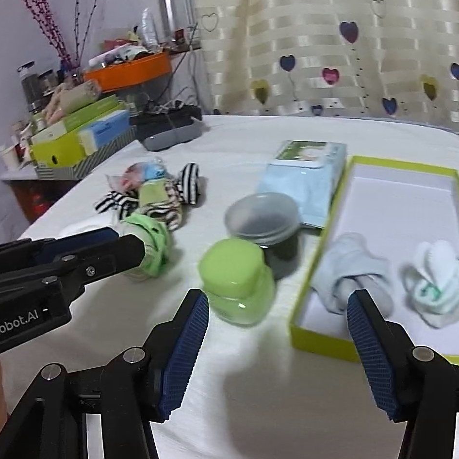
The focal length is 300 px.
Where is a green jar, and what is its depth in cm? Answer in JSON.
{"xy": [237, 279], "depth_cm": 21.1}
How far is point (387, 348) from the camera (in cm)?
7.9
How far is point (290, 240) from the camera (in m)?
0.260
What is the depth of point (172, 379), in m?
0.071
